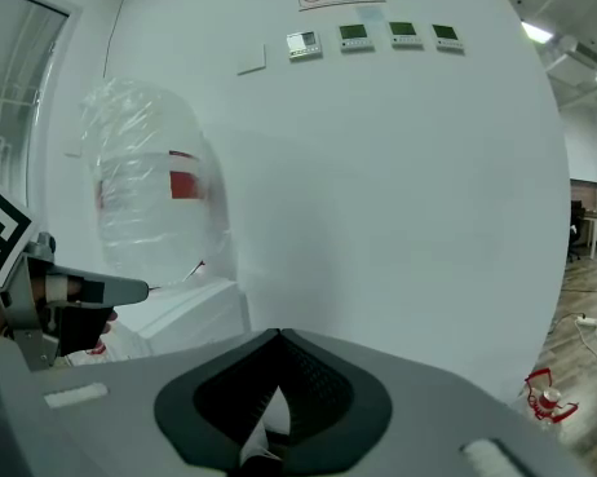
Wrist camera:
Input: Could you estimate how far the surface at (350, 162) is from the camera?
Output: 41.6 centimetres
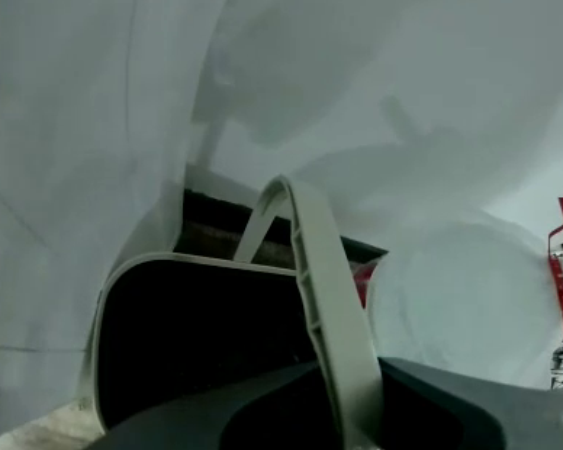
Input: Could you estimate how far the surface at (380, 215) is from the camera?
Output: 39.6 centimetres
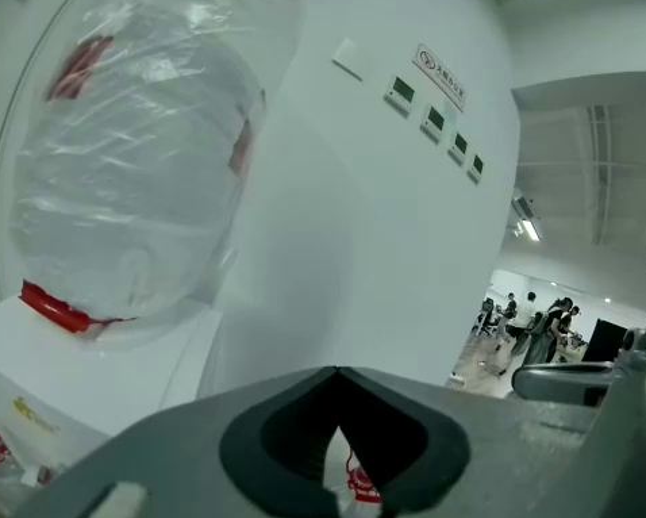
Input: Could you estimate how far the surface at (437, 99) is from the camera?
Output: 46.3 centimetres
